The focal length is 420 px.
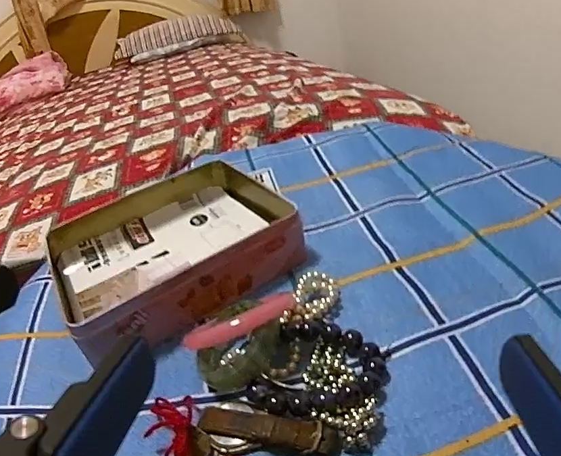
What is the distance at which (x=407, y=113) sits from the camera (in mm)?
645

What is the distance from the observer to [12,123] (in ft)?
4.378

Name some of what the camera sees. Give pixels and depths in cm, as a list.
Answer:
- blue checked cloth (505, 246): 29.5 cm

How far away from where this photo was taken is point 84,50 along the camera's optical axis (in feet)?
6.404

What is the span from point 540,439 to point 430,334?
179 mm

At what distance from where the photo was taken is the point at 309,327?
0.838ft

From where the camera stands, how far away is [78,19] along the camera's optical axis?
1.856 meters

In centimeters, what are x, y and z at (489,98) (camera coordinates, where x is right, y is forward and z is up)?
(81.9, 143.1, 51.7)

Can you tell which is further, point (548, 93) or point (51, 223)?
point (548, 93)

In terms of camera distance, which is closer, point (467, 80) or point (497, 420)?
point (497, 420)

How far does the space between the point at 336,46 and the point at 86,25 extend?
1.538 meters

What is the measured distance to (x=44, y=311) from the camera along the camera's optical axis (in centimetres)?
32.0

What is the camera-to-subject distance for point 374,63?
2.155 meters

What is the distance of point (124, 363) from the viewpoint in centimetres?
9.5

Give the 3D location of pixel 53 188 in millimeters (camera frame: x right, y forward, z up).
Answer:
(-361, 584, 60)

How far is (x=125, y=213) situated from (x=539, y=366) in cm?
37.7

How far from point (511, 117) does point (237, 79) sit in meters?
1.037

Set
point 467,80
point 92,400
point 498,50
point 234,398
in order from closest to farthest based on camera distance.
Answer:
point 92,400 < point 234,398 < point 498,50 < point 467,80
